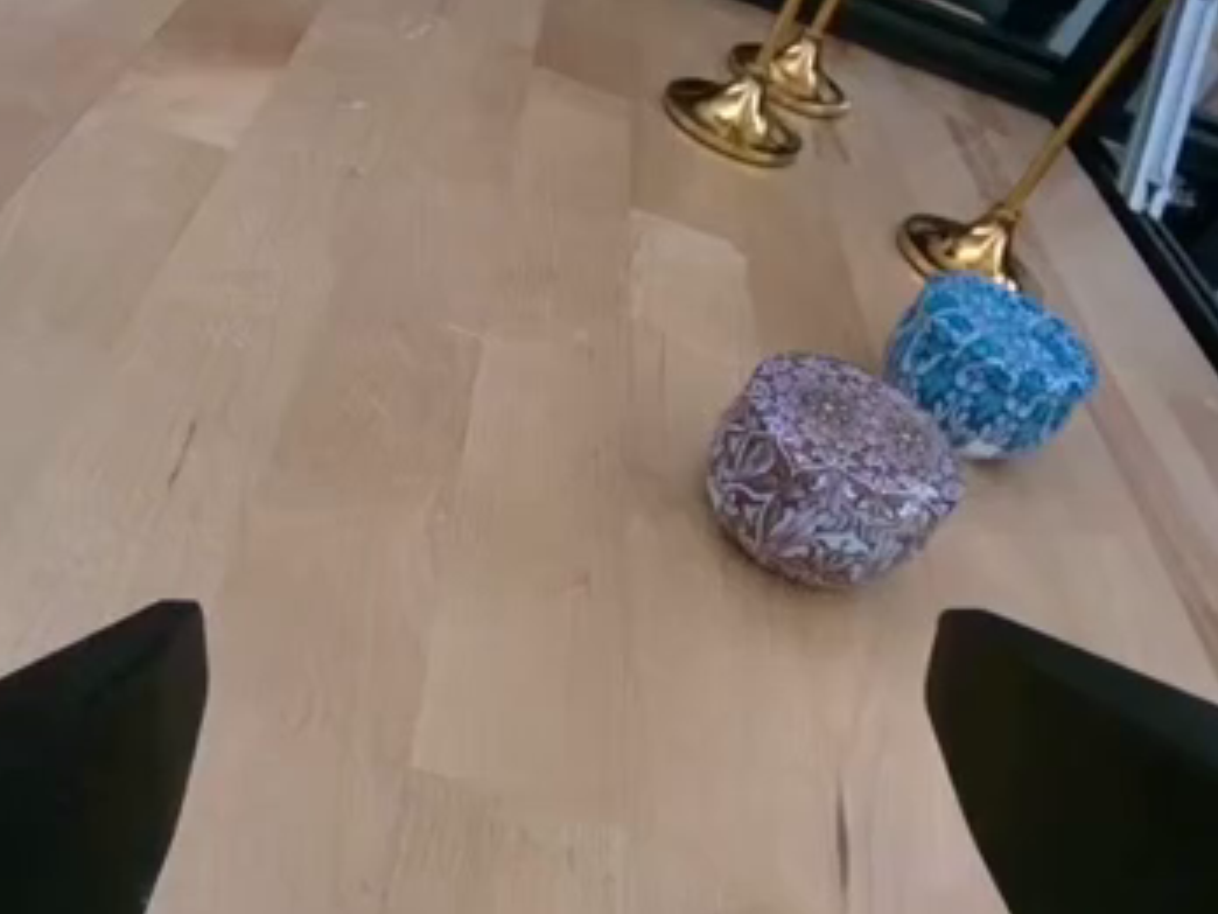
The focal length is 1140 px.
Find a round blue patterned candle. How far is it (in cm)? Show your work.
Position in the image: (988, 358)
Edges: (922, 298), (1056, 431)
Apparent size = √((1056 - 922)² + (431 - 298)²) = 189 px
Actual size ≈ 6.1 cm
Distance from the camera = focal length × actual size / apparent size = 1140 × 6.1 / 189 = 36.8 cm
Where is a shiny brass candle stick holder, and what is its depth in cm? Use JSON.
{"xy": [950, 246], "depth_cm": 49.1}
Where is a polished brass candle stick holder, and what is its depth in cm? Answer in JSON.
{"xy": [722, 113], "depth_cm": 51.7}
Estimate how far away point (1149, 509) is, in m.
0.404
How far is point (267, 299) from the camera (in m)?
0.328
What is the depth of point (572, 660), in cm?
26.5
